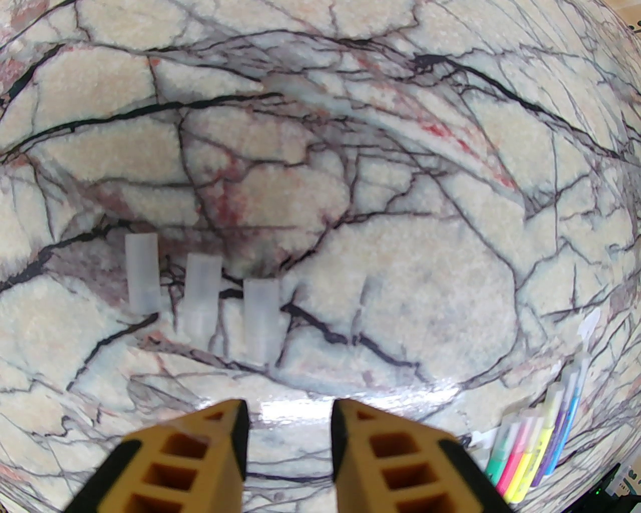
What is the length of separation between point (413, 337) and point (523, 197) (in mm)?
103

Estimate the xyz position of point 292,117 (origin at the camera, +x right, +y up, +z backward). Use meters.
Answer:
(0.001, 0.058, -0.145)

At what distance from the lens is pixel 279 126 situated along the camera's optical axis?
0.145 m

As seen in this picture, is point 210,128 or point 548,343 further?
point 548,343

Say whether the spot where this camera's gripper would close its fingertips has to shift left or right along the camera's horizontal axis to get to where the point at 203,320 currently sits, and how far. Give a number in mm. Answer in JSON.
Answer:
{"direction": "left", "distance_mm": 35}

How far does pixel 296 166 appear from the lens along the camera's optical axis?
147 millimetres

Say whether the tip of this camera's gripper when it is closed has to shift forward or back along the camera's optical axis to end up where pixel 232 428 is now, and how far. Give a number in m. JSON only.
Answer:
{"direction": "back", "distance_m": 0.021}

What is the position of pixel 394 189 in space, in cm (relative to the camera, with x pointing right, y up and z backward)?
(4.8, 2.7, -15.0)

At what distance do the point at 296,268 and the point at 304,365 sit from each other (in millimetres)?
48

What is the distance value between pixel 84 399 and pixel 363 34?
0.831 feet

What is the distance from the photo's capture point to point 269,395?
0.155 m

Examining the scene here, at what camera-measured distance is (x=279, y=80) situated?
0.143m

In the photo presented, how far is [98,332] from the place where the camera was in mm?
148

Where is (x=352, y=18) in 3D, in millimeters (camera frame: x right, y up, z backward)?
(32, 119, -142)

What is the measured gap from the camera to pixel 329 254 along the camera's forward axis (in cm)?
15.1

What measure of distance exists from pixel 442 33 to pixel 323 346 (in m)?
0.183

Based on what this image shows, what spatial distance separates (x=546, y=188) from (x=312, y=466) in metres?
0.217

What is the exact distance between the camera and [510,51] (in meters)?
0.147

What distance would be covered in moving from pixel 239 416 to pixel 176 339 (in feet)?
0.271

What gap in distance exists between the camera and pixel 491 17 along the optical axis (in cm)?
14.4

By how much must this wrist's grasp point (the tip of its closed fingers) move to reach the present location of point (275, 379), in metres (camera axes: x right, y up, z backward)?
(-0.002, -0.019, -0.062)

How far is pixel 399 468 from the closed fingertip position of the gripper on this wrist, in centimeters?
4.6

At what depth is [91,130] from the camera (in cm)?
14.0
